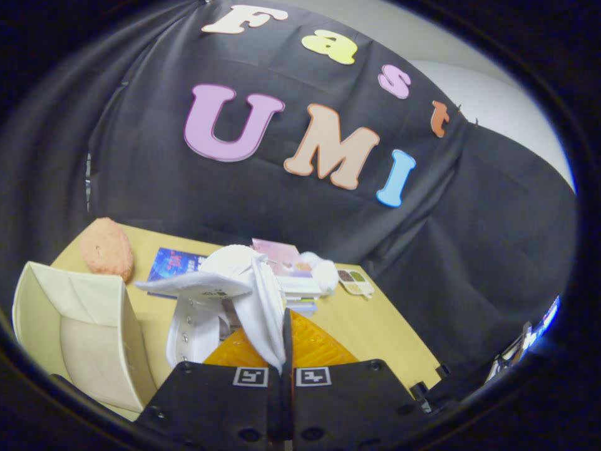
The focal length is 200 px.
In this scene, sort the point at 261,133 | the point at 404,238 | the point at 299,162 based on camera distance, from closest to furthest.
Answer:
1. the point at 261,133
2. the point at 299,162
3. the point at 404,238

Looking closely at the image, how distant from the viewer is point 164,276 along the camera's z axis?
1.300ft

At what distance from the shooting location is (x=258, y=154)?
69.3cm

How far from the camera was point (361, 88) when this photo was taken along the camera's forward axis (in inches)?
26.27

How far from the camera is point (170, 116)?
50.6 centimetres

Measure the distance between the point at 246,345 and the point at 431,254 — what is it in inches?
48.26

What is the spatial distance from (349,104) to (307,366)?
918 millimetres

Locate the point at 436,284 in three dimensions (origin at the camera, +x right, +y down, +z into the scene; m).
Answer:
(0.770, 0.364, 0.925)

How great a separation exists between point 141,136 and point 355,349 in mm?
1027

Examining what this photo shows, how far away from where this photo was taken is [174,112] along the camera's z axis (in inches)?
19.89

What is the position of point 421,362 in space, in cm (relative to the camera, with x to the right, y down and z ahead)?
(39.6, 47.8, 40.8)

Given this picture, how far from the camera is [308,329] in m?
0.11

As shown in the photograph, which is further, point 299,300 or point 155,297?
point 299,300

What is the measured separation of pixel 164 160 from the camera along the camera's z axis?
1.902ft

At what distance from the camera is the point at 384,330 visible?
54.3 cm

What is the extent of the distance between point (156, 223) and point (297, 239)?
1.998 feet

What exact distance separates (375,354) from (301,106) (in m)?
0.96

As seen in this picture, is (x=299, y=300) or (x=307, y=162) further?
(x=307, y=162)

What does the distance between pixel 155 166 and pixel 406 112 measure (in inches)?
44.83

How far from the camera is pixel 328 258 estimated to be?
39.89 inches

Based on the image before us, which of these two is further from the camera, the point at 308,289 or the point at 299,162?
the point at 299,162

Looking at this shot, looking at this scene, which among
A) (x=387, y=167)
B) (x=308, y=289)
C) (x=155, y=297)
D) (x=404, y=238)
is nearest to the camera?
(x=155, y=297)

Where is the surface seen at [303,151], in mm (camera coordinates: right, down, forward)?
(18, -321, 738)
